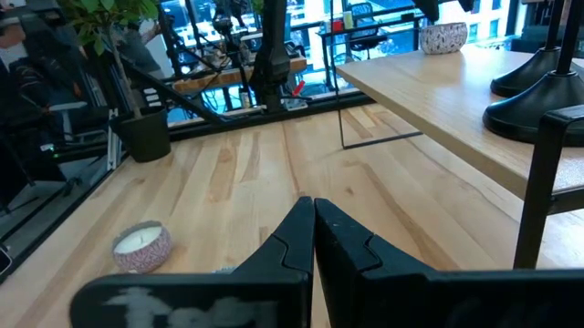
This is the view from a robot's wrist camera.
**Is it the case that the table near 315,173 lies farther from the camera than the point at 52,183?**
No.

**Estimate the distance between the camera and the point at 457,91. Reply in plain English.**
About 0.262 m.

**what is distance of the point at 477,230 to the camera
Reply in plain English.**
It's 0.309 m away.

